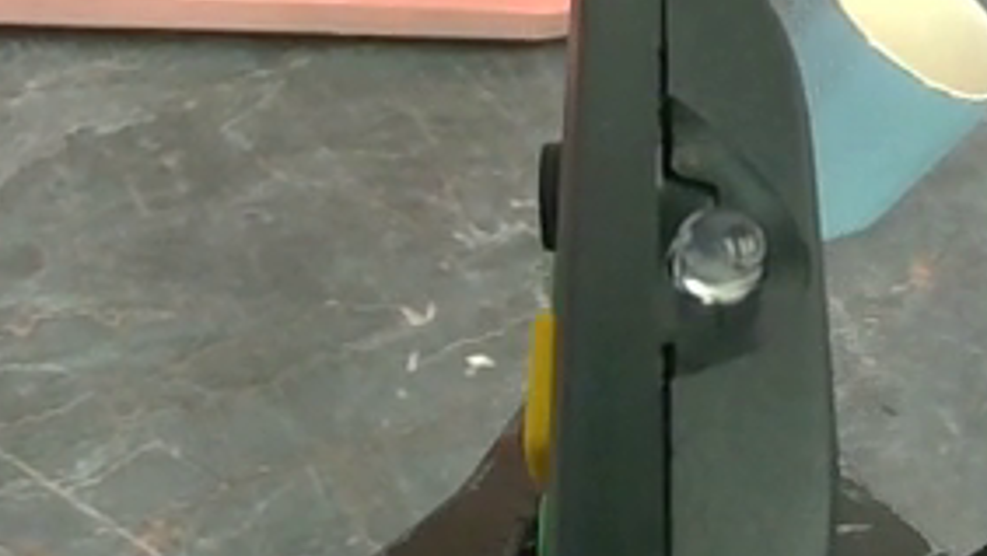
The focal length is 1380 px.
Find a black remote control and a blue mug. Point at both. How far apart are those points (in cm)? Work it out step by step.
Black remote control: at (677, 449), depth ≈ 6.6 cm
Blue mug: at (880, 64), depth ≈ 46.9 cm
Difference across the image ≈ 9.5 cm
Depth difference = 46.9 − 6.6 = 40.3 cm
Total distance = √(difference across the image² + depth difference²) = √(9.5² + 40.3²) = 41.4 cm
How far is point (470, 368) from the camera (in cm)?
43.6
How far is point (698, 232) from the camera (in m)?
0.071
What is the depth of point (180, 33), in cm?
46.1
